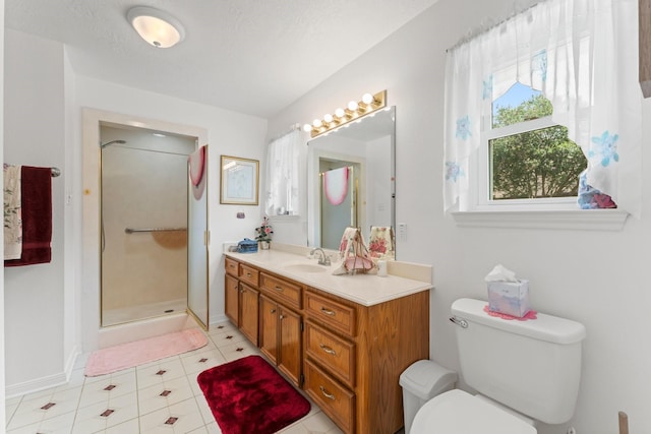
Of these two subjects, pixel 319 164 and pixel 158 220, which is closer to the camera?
pixel 319 164

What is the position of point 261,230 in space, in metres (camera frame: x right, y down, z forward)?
(-0.76, 0.16, 3.32)

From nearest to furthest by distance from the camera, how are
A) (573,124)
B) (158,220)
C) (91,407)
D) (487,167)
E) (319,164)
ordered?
(573,124), (487,167), (91,407), (319,164), (158,220)

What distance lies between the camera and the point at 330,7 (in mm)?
1663

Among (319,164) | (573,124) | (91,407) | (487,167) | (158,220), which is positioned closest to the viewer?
(573,124)

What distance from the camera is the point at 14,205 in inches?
70.1

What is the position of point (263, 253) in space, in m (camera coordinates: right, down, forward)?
(-0.66, 0.39, 2.98)

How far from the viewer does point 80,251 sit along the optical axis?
2436 millimetres

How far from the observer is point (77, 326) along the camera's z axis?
2.43m

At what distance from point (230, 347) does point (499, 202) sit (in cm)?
246

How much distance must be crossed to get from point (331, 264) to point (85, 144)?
2387 millimetres

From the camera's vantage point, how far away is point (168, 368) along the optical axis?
2.23 meters

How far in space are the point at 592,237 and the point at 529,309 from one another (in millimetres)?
391

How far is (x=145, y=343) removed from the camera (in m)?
2.72

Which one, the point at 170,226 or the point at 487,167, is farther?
the point at 170,226

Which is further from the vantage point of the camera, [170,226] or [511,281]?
[170,226]

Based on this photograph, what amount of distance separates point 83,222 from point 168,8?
1901 mm

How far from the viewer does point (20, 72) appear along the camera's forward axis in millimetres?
1919

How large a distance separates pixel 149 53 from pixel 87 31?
1.16ft

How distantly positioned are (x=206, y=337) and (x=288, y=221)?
1.42m

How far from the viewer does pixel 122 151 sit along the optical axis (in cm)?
339

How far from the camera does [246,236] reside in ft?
10.9

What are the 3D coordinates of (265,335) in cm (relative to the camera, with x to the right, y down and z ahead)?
(-47, 95, 222)
